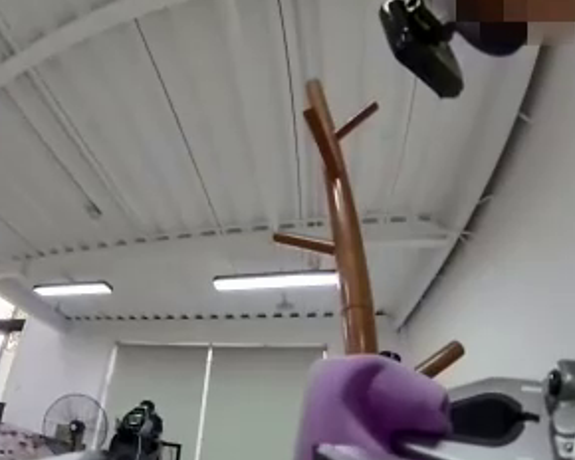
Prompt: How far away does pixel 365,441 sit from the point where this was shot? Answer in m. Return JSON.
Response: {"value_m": 0.17}

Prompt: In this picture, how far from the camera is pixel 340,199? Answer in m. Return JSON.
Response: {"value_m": 0.38}

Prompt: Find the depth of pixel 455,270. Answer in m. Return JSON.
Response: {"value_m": 2.72}

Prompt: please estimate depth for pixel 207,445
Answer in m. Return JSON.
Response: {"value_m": 3.06}

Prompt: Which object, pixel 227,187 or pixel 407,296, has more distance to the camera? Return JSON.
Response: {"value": "pixel 407,296"}

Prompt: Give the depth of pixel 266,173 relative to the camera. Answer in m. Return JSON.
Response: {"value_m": 2.17}

